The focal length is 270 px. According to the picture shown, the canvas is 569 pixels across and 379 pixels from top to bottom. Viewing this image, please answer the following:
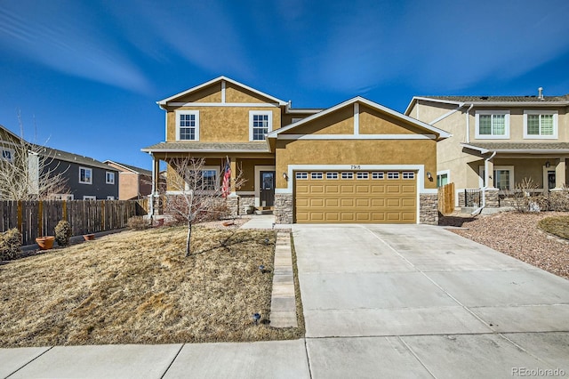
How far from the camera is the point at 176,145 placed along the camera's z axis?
1576 centimetres

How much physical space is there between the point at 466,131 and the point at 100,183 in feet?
111

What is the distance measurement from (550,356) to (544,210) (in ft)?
48.2

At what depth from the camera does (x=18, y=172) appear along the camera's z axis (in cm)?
1252

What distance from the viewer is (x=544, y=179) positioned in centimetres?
1678

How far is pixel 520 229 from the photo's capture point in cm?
1002

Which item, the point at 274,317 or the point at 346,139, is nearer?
the point at 274,317

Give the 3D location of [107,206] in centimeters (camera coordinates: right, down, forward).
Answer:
(-872, 85, 1311)

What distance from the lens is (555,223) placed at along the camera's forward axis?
9.48 meters

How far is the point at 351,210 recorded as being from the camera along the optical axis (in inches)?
455

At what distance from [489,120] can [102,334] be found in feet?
70.7

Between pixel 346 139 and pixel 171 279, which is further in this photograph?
pixel 346 139

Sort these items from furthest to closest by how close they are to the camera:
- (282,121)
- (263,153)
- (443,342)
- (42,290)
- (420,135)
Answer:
(282,121), (263,153), (420,135), (42,290), (443,342)

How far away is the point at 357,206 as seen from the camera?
11.6 meters

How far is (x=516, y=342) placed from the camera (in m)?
3.68

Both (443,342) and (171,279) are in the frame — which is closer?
(443,342)

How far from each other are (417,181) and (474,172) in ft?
25.9

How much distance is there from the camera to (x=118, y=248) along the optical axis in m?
7.71

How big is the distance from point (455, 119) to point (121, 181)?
39.9 m

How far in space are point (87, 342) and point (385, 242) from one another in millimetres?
7574

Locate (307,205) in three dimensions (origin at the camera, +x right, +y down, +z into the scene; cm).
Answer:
(99, 72, 1166)

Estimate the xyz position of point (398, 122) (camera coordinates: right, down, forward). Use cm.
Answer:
(501, -294, 1168)

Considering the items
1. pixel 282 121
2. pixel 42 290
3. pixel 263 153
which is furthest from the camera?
pixel 282 121
